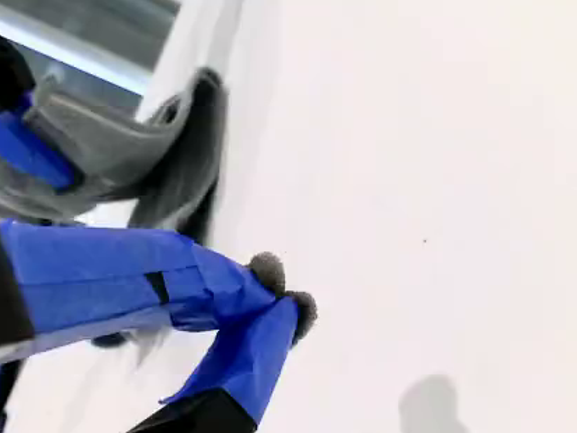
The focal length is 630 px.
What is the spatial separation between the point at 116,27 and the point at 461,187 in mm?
3772

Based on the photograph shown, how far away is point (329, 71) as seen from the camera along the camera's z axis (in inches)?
11.52

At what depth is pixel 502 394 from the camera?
0.13 meters

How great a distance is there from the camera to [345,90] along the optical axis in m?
0.27

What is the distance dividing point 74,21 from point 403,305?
3759 millimetres

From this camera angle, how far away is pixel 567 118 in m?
0.14

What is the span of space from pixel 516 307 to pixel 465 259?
24mm

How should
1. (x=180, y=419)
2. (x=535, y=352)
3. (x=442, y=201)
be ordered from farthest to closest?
1. (x=442, y=201)
2. (x=535, y=352)
3. (x=180, y=419)

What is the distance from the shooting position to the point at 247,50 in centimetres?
44.9

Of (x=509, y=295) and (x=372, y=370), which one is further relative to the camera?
(x=372, y=370)

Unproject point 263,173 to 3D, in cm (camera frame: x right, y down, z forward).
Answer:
(-1.3, -2.2, 33.0)

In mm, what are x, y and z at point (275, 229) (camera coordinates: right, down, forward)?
(-6, 6, 287)

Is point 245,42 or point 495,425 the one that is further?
point 245,42

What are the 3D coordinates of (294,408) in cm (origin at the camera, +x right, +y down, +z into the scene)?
(0.2, 6.7, 21.8)

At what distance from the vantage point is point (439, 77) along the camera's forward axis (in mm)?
201

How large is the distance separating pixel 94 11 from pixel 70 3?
0.12 metres

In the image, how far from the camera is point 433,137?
19.3cm

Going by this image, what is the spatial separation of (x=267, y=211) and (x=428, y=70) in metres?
0.12

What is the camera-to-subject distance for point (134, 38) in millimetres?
3681

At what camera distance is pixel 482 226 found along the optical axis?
158mm

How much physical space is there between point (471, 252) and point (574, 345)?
4.2cm

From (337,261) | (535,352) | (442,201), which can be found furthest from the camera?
(337,261)
